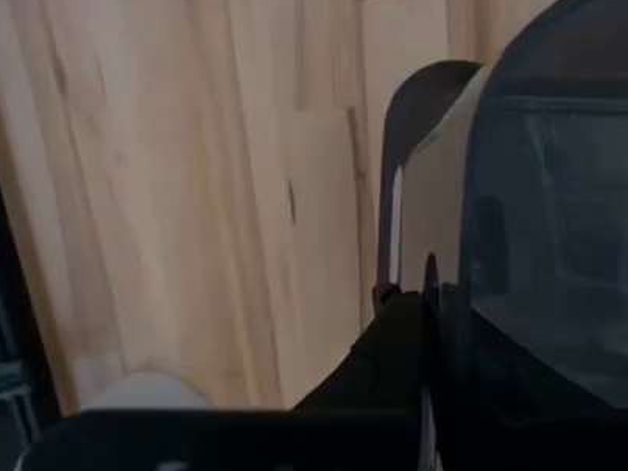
> Tell me the distance from the viewpoint to the point at (92, 420).
about 3.7 cm
> Depth-wise, the point at (318, 329) or the point at (544, 300): which comes first?
the point at (544, 300)
> Give the depth of the point at (547, 203) relative to the camera.
about 18.1 cm
> Measure the point at (92, 420) to the point at (318, 329), straight line.
about 26.4 cm
> Give me the direct distance from the point at (345, 322) to the point at (544, 300).
about 13.3 cm
> How far does the camera sit from the point at (192, 36)?
about 27.1 cm
